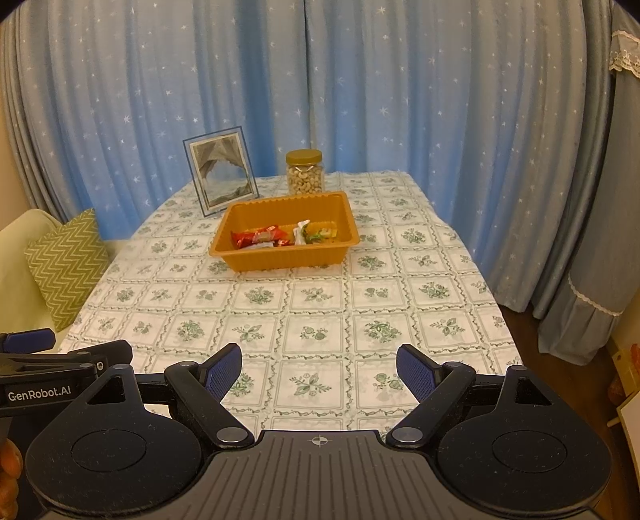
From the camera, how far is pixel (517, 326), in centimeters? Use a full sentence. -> Measured from the camera, pixel (517, 326) is 131.9 cm away.
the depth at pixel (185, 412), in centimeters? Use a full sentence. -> The photo places pixel (185, 412) at a depth of 6.7 cm.
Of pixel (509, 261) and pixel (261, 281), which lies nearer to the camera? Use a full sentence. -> In this photo, of pixel (509, 261) and pixel (261, 281), the one closer to the camera is pixel (261, 281).
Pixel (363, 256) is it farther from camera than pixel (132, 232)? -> No.
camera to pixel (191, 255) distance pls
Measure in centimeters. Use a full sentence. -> The distance from the camera to pixel (191, 255) is 63.2 cm.
